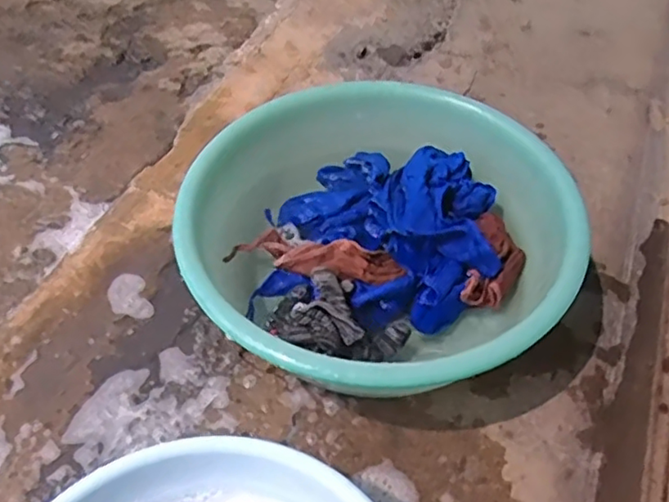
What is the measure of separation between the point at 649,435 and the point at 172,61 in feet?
2.543

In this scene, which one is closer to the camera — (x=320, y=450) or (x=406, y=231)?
(x=320, y=450)

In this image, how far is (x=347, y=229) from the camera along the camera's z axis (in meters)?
0.622

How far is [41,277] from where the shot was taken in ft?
2.130

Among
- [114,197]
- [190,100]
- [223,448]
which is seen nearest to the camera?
[223,448]

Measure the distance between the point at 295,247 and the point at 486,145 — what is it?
8.84 inches

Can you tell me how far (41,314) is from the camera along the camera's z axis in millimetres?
613

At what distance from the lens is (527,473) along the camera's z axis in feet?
1.710

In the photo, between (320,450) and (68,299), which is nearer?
(320,450)

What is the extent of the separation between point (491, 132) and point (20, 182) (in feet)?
1.818

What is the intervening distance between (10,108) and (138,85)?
177 mm

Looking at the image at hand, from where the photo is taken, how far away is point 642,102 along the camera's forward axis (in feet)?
2.781

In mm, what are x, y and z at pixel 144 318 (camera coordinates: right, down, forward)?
(-190, 67, 619)

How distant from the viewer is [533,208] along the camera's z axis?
23.47 inches

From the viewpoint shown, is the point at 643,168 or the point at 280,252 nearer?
the point at 280,252

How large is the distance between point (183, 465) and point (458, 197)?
0.356 meters

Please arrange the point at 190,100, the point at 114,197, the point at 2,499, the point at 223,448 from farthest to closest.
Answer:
the point at 190,100
the point at 114,197
the point at 2,499
the point at 223,448

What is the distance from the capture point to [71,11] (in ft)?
3.366

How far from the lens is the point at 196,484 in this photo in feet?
1.460

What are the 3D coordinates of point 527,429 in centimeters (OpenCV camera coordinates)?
(16.9, 15.7, 54.6)

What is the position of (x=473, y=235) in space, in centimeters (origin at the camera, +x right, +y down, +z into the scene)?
(13.0, -1.4, 58.2)

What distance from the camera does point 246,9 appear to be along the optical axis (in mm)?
1013

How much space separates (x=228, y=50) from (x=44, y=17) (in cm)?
33.6
